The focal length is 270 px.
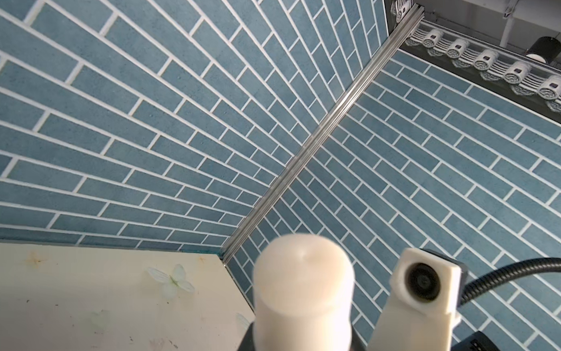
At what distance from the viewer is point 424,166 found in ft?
2.252

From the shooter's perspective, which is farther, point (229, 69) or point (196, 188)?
point (196, 188)

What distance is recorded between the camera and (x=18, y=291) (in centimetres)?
41.0

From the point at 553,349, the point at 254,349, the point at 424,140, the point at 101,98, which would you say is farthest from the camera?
the point at 424,140

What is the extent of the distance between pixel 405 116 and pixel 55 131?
77.0 centimetres

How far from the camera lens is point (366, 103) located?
815mm

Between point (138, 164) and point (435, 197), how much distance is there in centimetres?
68.2

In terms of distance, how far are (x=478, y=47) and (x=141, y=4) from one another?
2.622ft

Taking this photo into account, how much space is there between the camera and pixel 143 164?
0.551 metres

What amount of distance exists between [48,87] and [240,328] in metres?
0.578

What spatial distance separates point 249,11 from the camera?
49.9 cm

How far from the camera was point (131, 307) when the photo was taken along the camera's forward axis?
0.511 metres

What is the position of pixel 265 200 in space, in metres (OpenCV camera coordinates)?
(-0.045, 0.077, 0.874)

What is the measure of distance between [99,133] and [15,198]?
0.495 feet

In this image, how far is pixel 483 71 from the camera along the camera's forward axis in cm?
67.3

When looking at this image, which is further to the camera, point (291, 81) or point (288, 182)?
point (288, 182)

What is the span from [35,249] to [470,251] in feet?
2.813

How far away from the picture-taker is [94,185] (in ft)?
1.693

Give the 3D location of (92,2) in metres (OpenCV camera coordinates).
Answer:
(-0.243, -0.211, 0.371)

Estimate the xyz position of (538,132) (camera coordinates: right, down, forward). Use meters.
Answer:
(0.600, -0.094, 0.584)

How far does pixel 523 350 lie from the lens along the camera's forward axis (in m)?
0.509

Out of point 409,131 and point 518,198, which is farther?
point 409,131

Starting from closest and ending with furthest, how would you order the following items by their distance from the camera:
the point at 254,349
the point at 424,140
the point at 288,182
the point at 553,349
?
the point at 254,349 < the point at 553,349 < the point at 424,140 < the point at 288,182
